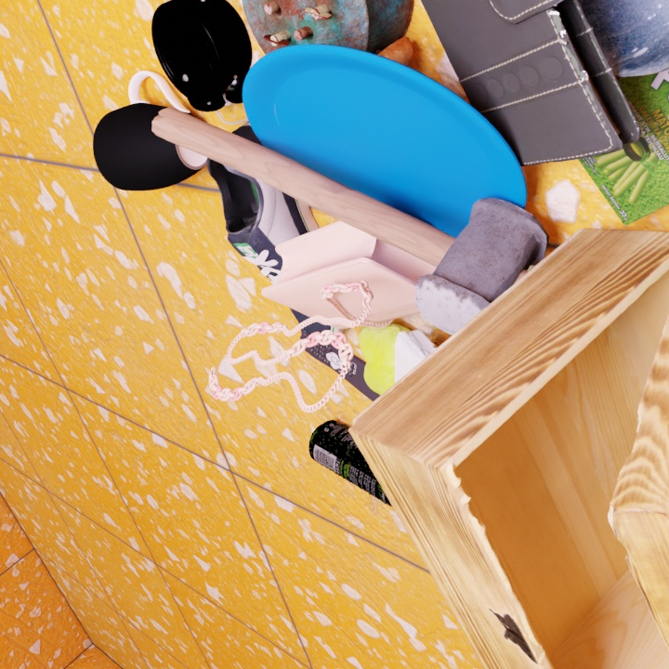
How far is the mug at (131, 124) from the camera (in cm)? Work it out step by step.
Endpoints: (150, 71), (150, 190)
True size ~ 12.0 cm
Apparent size = 190 - 71 = 119 px
Focal length ~ 850 px
Depth = focal length * true size / apparent size = 850 * 12.0 / 119 = 85.7 cm
